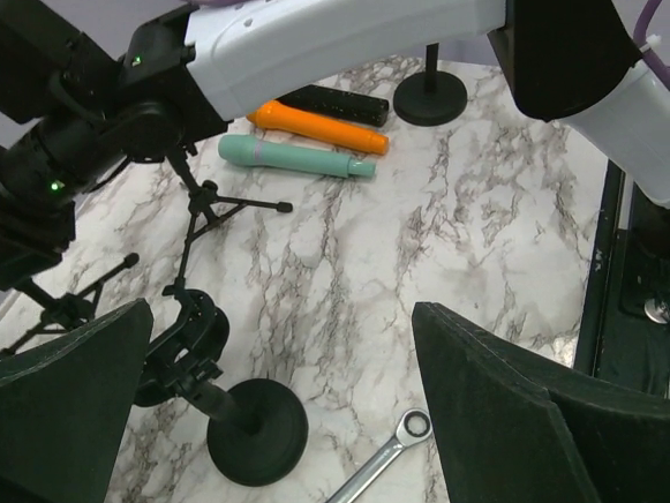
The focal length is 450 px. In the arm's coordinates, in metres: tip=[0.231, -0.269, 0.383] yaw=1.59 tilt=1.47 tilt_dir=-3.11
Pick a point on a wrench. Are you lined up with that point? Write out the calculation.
Wrench: pixel (409, 434)
Where the gripper would land if it went straight down: (370, 477)
Offset right in the picture: about 0.044 m
Offset up in the picture: about 0.038 m
Picture right, in the arm's axes = (cos(yaw), sin(yaw)) = (cos(1.59), sin(1.59)) = (-0.019, 1.000)
Picture up, in the arm's axes = (-sin(yaw), cos(yaw)) = (-1.000, -0.019)
Move = offset right * picture right + offset up * picture up = 0.044 * (-0.019, 1.000) + 0.038 * (-1.000, -0.019) = (-0.039, 0.043) m
Target = tip + move = (0.231, -0.269) + (-0.039, 0.043) = (0.192, -0.226) m
Distance to move = sqrt((-0.039)^2 + 0.043^2) = 0.058 m
Lined up (within 0.02 m)? 0.058 >= 0.02, so no
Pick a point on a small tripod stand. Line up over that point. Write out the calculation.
Small tripod stand: pixel (68, 310)
Where the gripper would land if it went straight down: (370, 477)
Offset right in the picture: about -0.296 m
Offset up in the picture: about 0.154 m
Picture right, in the arm's axes = (cos(yaw), sin(yaw)) = (cos(1.59), sin(1.59)) = (-0.019, 1.000)
Picture up, in the arm's axes = (-sin(yaw), cos(yaw)) = (-1.000, -0.019)
Move = offset right * picture right + offset up * picture up = -0.296 * (-0.019, 1.000) + 0.154 * (-1.000, -0.019) = (-0.148, -0.299) m
Target = tip + move = (0.231, -0.269) + (-0.148, -0.299) = (0.083, -0.568) m
Distance to move = sqrt((-0.148)^2 + (-0.299)^2) = 0.334 m
Lined up before moving (within 0.02 m)? 0.334 >= 0.02, so no
